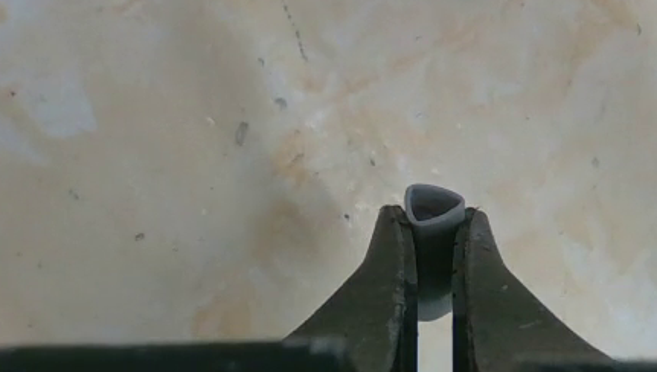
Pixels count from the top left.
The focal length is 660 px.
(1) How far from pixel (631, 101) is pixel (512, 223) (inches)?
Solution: approximately 2.5 inches
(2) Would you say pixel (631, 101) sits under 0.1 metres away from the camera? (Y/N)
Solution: N
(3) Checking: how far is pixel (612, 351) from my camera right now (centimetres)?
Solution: approximately 21.9 centimetres
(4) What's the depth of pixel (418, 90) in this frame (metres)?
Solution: approximately 0.190 metres
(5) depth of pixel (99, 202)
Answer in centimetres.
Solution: approximately 16.5 centimetres
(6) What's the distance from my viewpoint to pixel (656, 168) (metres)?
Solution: approximately 0.222 metres
